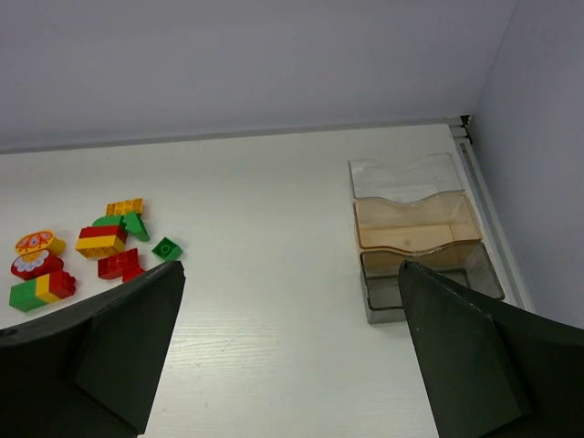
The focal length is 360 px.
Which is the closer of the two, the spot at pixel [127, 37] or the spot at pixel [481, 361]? the spot at pixel [481, 361]
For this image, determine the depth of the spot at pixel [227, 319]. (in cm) 49.8 cm
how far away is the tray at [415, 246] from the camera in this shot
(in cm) 53.0 cm
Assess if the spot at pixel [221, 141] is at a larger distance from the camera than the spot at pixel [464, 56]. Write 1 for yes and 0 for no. 1
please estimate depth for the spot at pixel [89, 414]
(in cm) 8.3 cm
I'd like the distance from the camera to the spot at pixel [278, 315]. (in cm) 49.4 cm
